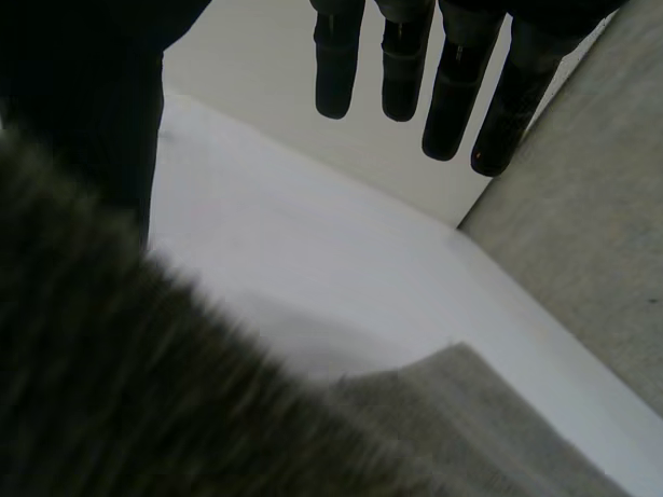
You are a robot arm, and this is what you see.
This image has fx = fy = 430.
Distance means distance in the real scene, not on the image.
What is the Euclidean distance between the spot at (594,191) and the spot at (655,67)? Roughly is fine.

The direct distance between the spot at (594,191) and the spot at (655,67) works out to 20 cm.

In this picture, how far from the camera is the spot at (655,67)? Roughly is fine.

The camera depth at the spot at (655,67) is 62 cm.

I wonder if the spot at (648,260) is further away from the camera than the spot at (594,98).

no

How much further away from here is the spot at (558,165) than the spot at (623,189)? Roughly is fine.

From the camera, the spot at (558,165) is more distant than the spot at (623,189) by 10 cm.

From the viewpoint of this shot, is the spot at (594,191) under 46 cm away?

no

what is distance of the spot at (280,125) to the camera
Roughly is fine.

The distance between the lens and the spot at (280,125) is 65 cm.

